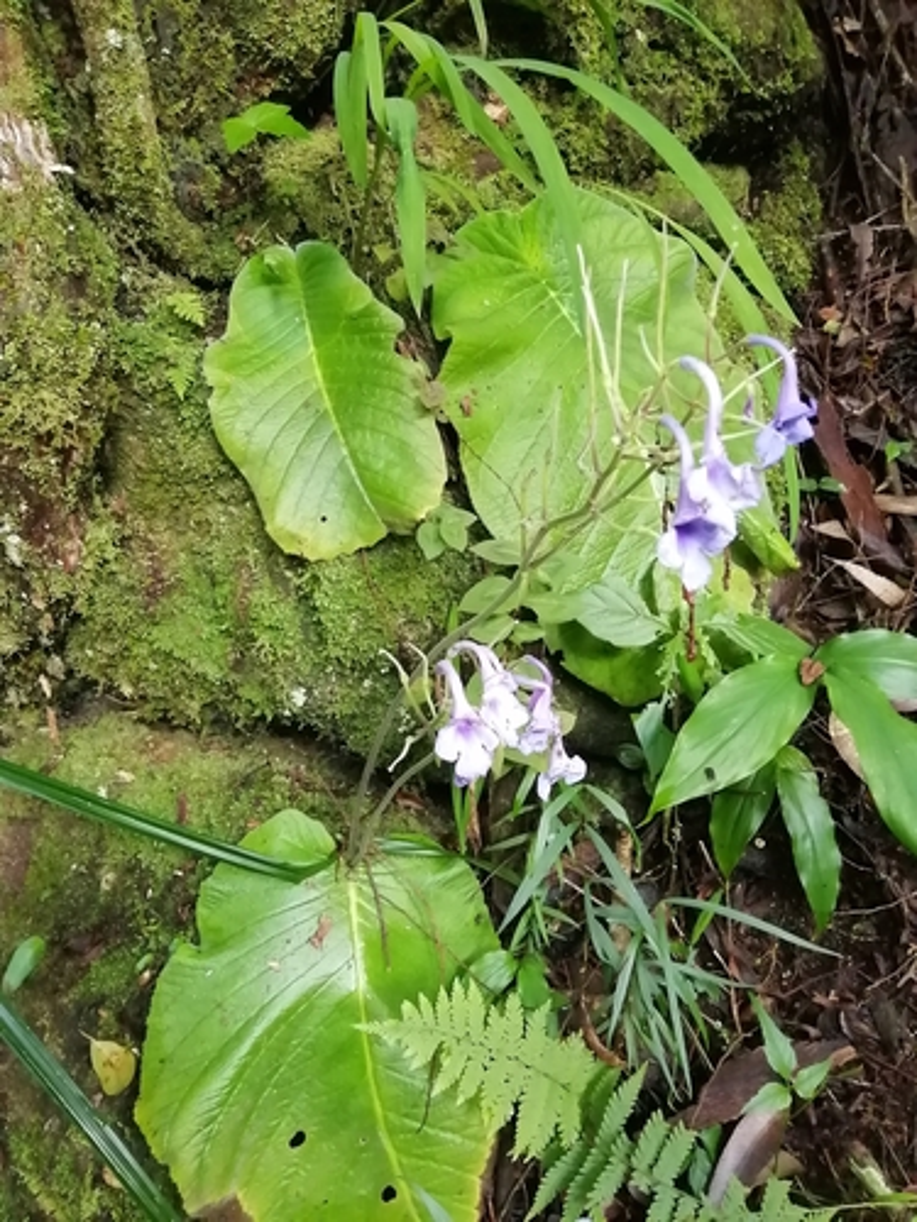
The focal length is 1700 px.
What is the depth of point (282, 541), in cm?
67.5
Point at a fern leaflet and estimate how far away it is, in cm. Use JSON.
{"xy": [497, 1061], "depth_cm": 61.3}
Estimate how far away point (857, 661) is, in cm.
68.2
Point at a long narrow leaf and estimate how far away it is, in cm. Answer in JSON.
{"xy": [681, 172], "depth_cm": 63.6}
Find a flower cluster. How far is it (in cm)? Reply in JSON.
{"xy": [725, 477], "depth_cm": 46.6}
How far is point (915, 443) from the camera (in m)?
0.814
